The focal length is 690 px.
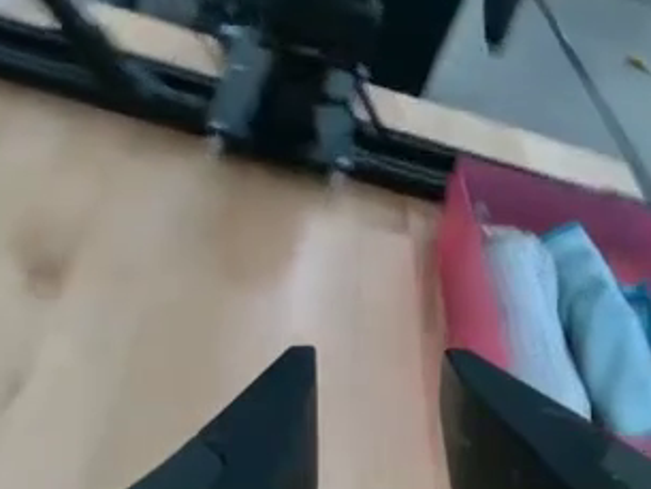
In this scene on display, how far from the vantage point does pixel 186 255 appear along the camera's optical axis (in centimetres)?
47.7

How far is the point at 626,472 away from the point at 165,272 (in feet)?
1.36

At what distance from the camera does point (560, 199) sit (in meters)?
0.58

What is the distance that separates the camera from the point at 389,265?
0.54m

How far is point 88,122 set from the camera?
55.7 centimetres

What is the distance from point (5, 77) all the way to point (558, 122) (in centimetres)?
278.2

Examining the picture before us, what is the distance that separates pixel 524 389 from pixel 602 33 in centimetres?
472.2

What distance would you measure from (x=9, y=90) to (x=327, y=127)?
0.864ft

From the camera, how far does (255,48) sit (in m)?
0.68

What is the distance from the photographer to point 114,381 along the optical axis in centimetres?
38.0

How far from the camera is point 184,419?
1.235 feet

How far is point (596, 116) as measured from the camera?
319.7 cm

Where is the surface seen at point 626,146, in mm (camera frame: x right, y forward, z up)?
(1324, 3107, 429)

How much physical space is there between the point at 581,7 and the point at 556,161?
433.0 centimetres

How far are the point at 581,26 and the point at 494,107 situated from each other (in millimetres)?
1771

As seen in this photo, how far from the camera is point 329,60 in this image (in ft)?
1.77

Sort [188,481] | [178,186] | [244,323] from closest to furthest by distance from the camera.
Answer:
1. [188,481]
2. [244,323]
3. [178,186]

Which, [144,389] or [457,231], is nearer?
[144,389]

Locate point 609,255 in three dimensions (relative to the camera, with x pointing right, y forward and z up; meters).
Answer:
(0.243, 0.600, -0.010)

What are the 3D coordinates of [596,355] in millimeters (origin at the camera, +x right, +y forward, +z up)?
(190, 489, -79)

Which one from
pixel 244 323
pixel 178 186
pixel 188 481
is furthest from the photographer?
pixel 178 186

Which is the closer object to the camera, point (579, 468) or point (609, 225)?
point (579, 468)

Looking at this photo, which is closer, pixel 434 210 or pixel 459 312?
pixel 459 312
